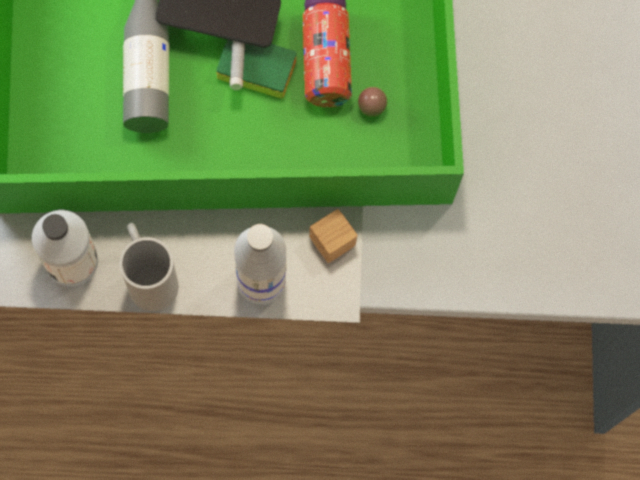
Prompt: camera to the point at (243, 178) distance pls
Report lengths in cm. Roughly is fine. Don't use digits.
Response: One hundred seventy-four centimetres.

Prompt: Estimate the true distance between the ball at (372, 101) and the point at (583, 448). Report lengths in cm. Roughly is fine. Don't use digits.
Response: One hundred two centimetres.

Prompt: What distance separates the ball at (372, 101) from the camera? Report lengths in cm. Roughly is fine. Don't use digits.
Response: One hundred eighty-six centimetres.

Prompt: What is the direct line distance between the block at (333, 236) and the marker at (237, 65)? Report lengths in cm. Roughly is fine. Don't use digits.
Response: Twenty-six centimetres.

Prompt: Estimate how far from the lens the mug at (149, 271) is. Report lengths in cm. Roughly is fine. Don't use digits.
Response: One hundred eighty-two centimetres.

